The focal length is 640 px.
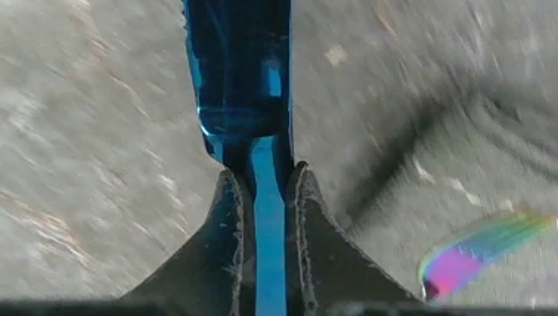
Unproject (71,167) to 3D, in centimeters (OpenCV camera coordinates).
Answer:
(-6.5, 0.3, 20.0)

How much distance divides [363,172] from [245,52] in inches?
4.99

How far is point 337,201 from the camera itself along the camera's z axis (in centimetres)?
23.6

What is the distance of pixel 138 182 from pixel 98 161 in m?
0.015

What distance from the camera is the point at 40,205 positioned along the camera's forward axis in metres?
0.207

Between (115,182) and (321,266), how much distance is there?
5.20 inches

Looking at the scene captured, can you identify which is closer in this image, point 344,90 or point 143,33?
point 143,33

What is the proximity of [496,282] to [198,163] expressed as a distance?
152 mm

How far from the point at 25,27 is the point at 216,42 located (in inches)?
3.34

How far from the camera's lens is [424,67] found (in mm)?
209

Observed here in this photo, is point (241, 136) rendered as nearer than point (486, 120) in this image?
Yes

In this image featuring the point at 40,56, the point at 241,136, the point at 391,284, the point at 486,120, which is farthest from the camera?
the point at 486,120

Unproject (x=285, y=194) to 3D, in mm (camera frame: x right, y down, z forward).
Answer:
(1, 7, 126)

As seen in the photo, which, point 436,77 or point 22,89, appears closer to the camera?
point 22,89

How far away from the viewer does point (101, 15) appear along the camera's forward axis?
17.3 centimetres

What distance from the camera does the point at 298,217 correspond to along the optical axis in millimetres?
111

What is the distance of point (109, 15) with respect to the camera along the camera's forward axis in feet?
0.568

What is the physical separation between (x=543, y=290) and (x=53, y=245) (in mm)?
220

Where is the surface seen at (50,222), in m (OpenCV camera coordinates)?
(-0.075, 0.021, 0.212)

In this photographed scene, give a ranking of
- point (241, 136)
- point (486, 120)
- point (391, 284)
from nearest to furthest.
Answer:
point (391, 284) → point (241, 136) → point (486, 120)

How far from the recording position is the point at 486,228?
22.9 centimetres

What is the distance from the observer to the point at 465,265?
0.805ft

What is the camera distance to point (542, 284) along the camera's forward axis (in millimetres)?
299
